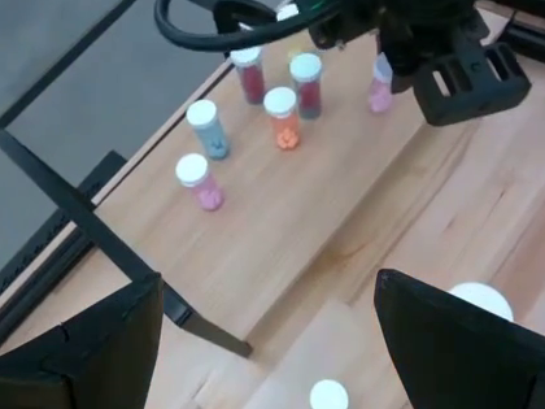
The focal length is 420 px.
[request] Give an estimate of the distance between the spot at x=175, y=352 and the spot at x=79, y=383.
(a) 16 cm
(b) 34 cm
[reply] b
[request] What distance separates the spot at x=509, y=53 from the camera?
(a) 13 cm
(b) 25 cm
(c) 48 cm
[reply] b
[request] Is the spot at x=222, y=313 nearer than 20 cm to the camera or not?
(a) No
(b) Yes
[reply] a
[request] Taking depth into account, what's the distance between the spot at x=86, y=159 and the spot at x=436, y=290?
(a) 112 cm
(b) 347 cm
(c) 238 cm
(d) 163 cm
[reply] d
